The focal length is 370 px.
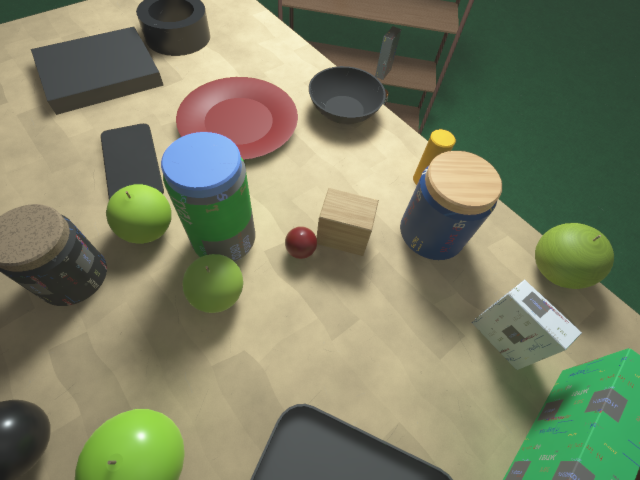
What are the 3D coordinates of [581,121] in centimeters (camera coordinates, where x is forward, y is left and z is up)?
(190.1, -132.9, 60.2)

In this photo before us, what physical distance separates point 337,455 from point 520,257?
0.336 meters

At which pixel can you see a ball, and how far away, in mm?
(300,242), 439 mm

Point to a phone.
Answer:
(130, 158)

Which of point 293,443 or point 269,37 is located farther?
point 269,37

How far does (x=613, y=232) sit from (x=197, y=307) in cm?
178.0

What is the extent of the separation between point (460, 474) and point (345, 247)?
0.264 metres

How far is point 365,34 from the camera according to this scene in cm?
216.6

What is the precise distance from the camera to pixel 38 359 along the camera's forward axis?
0.389 meters

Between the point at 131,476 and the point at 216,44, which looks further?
the point at 216,44

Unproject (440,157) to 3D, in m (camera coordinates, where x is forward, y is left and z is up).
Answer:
(0.416, -0.134, 0.092)

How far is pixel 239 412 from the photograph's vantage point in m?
0.377

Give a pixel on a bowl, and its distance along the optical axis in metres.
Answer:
[346, 94], 0.628 metres

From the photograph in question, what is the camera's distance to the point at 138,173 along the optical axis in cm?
51.1

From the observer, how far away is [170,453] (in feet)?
1.002

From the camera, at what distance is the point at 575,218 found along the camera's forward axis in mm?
1577

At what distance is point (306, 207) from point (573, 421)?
1.197ft

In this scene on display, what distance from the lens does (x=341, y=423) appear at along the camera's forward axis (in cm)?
37.2

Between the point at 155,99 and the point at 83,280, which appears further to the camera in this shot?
the point at 155,99

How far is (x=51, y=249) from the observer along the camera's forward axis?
1.140 ft
